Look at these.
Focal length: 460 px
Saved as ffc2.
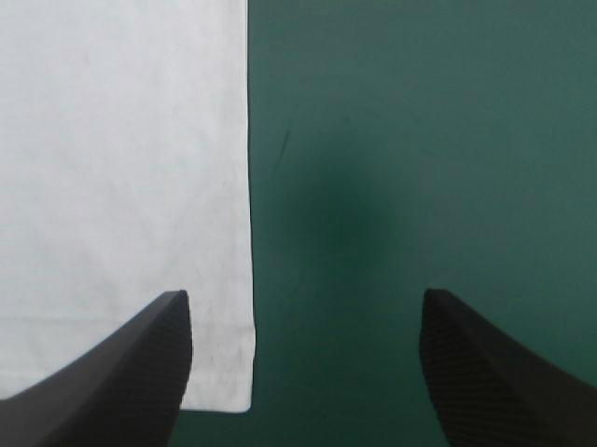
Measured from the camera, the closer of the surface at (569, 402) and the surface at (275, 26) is the surface at (569, 402).
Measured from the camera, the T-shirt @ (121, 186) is 27.6 cm away.
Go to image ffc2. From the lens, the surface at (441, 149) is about 26.5 cm away.
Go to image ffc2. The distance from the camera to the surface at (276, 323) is 27.8 cm.
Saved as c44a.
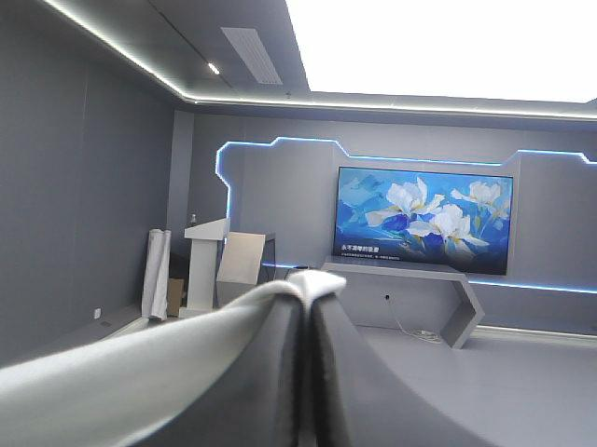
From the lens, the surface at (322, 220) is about 201.9 cm away.
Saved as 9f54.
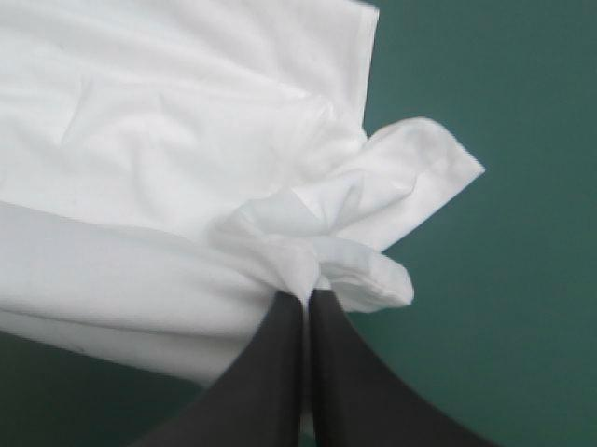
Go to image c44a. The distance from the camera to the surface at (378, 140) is 193.5 cm.
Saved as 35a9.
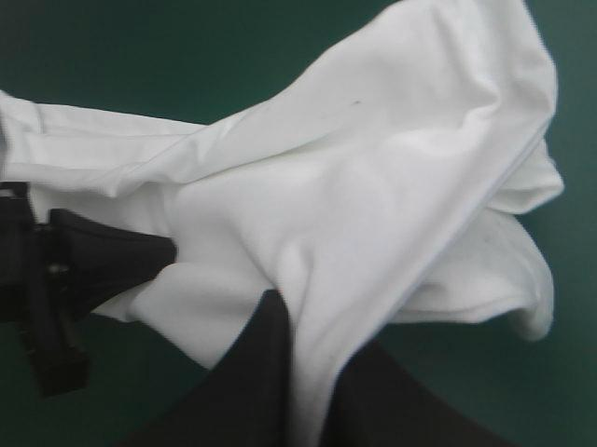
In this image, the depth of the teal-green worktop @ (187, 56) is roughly 35.8 cm.
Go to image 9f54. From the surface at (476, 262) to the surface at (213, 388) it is 21.8 cm.
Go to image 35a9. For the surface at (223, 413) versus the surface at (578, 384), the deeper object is the surface at (578, 384).
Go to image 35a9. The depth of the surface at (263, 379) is 7.8 cm.
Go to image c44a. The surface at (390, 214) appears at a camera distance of 197.1 cm.
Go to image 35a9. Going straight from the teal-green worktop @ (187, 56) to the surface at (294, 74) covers 9.6 cm.
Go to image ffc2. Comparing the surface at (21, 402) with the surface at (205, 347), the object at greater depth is the surface at (205, 347).
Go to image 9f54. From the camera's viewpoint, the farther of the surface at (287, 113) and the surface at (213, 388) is the surface at (287, 113).
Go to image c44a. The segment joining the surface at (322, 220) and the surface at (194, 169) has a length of 59.9 cm.
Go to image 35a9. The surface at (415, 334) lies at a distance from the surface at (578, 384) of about 7.7 cm.
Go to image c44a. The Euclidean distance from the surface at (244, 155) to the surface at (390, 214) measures 67.9 cm.
